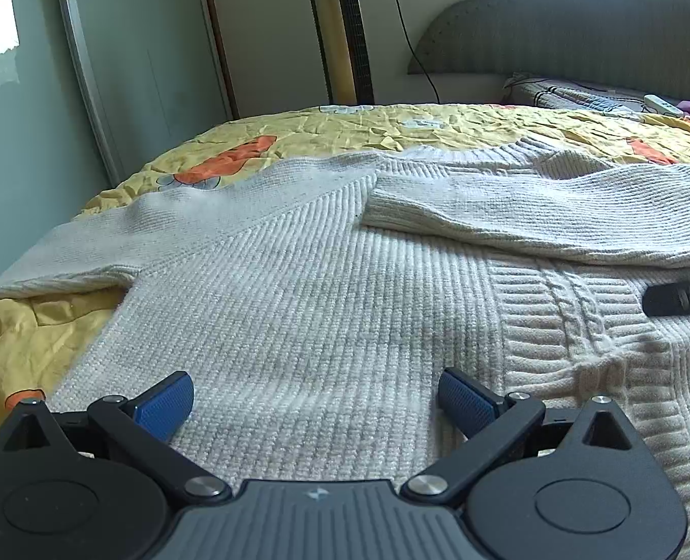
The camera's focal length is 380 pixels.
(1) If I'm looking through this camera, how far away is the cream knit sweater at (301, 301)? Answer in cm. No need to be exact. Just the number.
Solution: 20
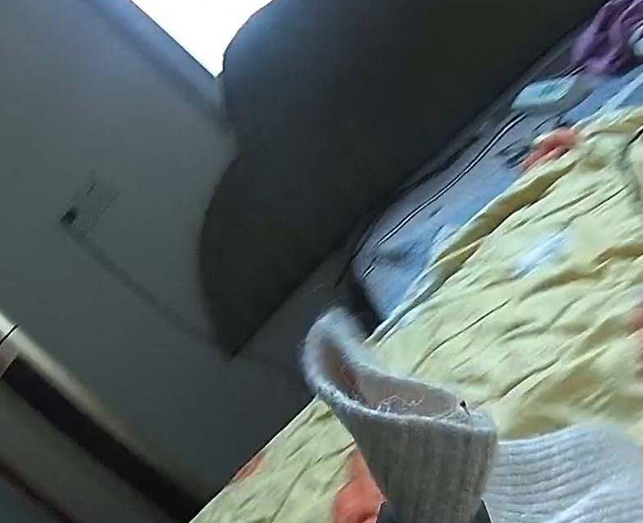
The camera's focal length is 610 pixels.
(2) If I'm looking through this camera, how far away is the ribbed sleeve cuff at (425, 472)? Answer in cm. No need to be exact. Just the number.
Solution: 10
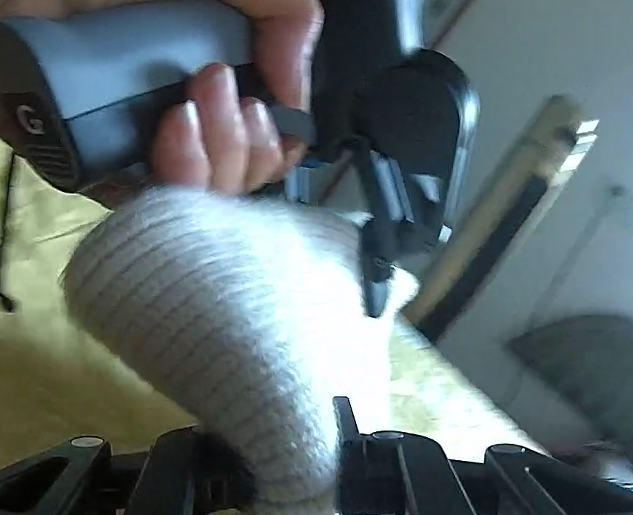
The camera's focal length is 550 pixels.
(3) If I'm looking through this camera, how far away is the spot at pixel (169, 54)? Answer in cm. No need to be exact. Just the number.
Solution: 13
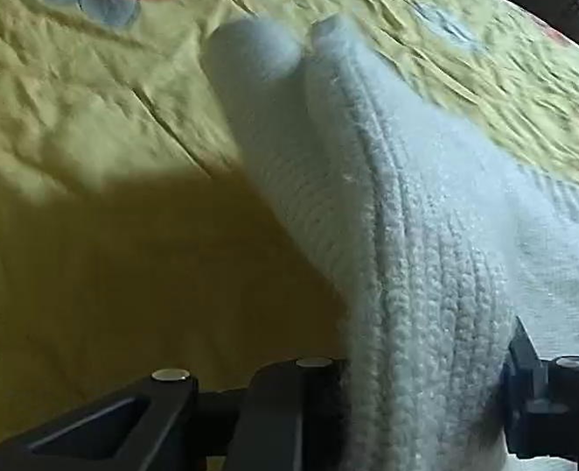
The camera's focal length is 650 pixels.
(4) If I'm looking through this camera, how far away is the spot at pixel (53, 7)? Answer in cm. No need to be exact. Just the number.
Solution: 31
